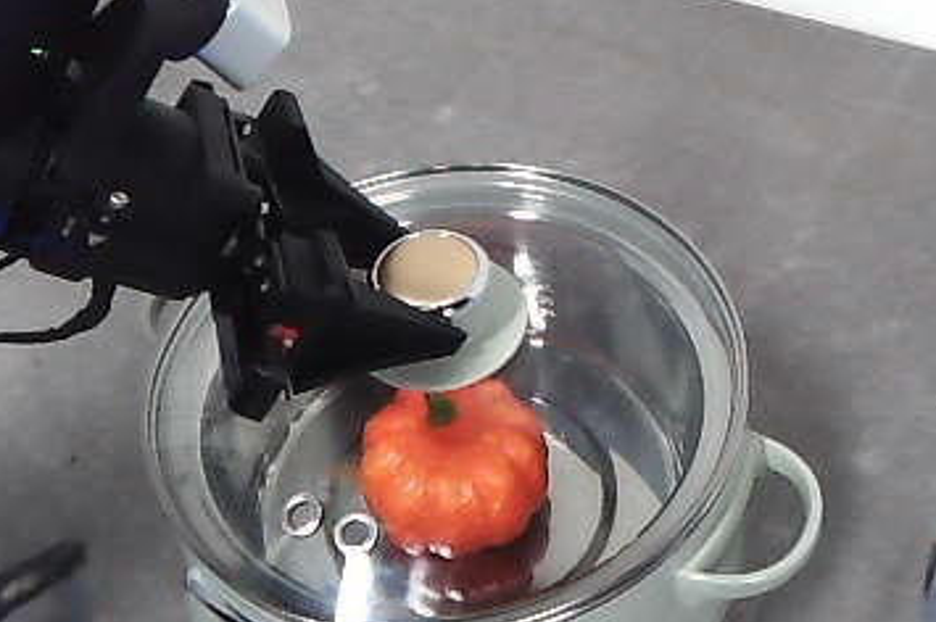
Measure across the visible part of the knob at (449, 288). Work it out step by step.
Physical span ~ 6.0 cm
Edges: (449, 230), (449, 388)
Span in pixels = 388 - 230 = 158 px
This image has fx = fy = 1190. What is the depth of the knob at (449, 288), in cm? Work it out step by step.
Depth = focal length * physical span / span in pixels = 1190 * 6.0 / 158 = 45.2 cm
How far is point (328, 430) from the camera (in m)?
0.588
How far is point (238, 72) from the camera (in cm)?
34.6
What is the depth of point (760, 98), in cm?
79.2
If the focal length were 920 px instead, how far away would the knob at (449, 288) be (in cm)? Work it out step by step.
Depth = focal length * physical span / span in pixels = 920 * 6.0 / 158 = 34.9 cm
